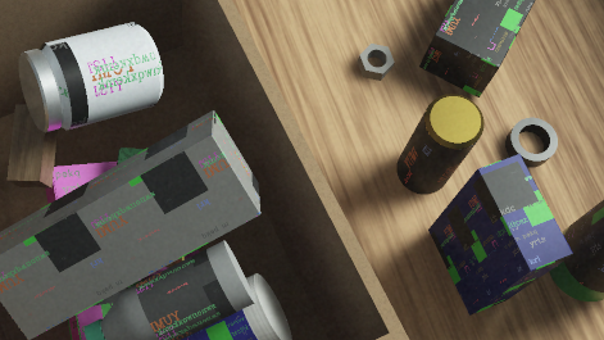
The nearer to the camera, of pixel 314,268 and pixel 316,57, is pixel 314,268.
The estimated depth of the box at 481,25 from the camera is 0.950 meters.
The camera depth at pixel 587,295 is 0.919 meters.
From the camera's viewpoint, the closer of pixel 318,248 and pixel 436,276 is pixel 318,248.
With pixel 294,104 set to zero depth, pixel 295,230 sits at -0.141 meters.
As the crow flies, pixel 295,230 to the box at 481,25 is 0.292 meters.
